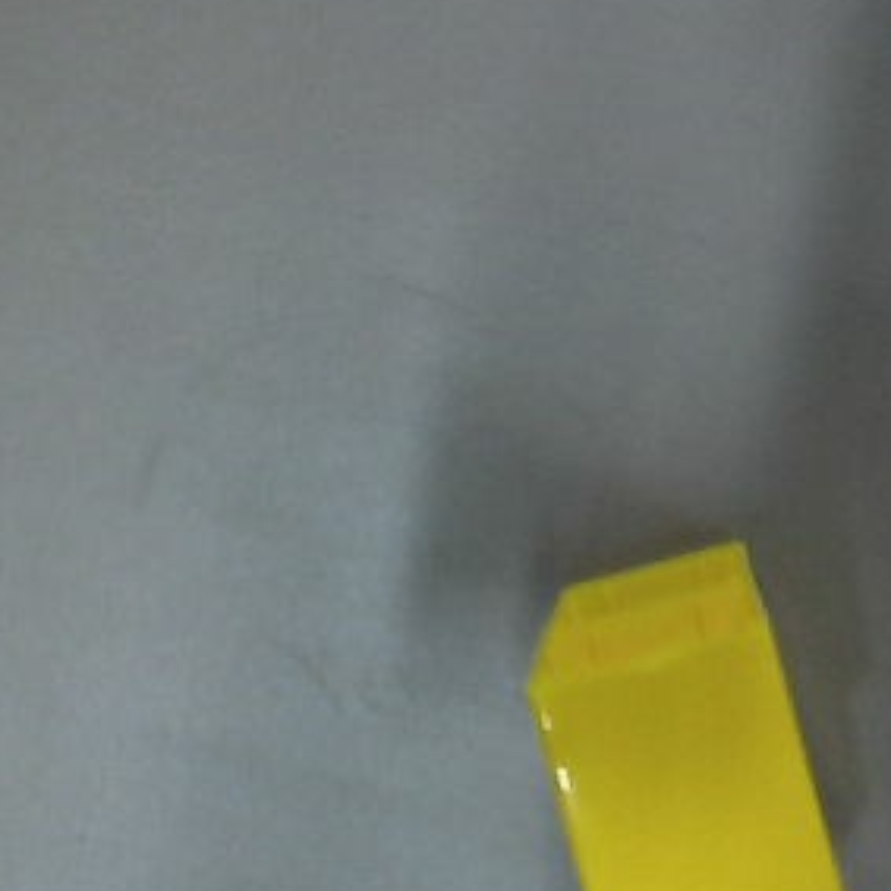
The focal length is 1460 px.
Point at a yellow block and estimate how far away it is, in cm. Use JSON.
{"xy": [662, 697], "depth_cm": 18.3}
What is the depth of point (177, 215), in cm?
23.9
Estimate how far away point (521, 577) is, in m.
0.24
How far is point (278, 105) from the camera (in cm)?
23.6
